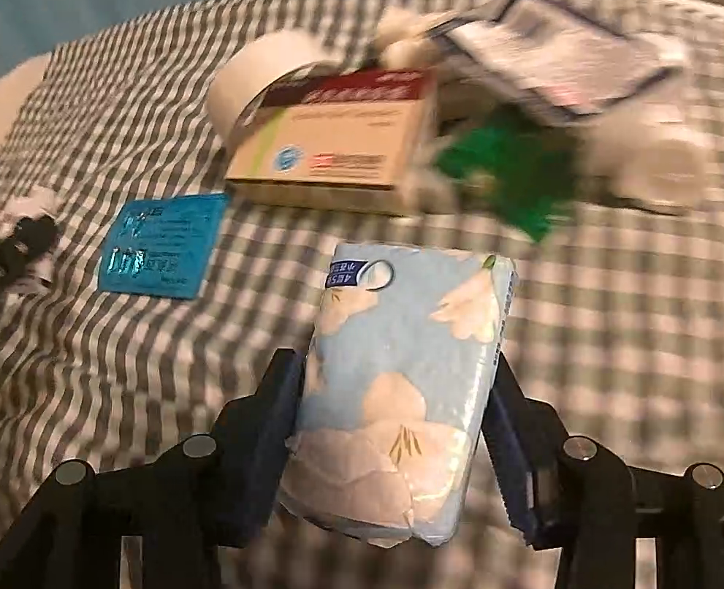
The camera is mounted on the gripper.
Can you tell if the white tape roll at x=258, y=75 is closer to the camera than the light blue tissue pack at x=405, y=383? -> Nope.
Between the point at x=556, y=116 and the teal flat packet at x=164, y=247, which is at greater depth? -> teal flat packet at x=164, y=247
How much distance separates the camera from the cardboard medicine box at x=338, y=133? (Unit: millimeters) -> 217
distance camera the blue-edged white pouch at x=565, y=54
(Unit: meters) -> 0.188
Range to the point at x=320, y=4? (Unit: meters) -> 0.326
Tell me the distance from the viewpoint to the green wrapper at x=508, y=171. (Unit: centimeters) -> 19.3
